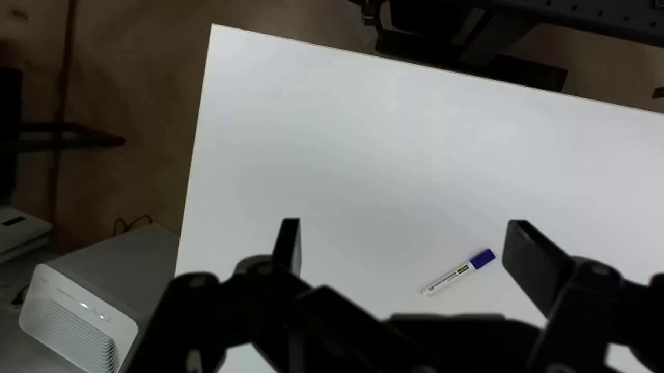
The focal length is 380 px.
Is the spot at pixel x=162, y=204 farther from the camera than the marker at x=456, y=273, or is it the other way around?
spot at pixel x=162, y=204

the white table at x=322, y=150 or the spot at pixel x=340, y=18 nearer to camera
white table at x=322, y=150

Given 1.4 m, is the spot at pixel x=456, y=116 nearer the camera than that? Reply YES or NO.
YES

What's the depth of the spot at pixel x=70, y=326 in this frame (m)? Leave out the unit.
1.167

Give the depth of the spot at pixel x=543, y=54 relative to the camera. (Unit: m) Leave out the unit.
1.280

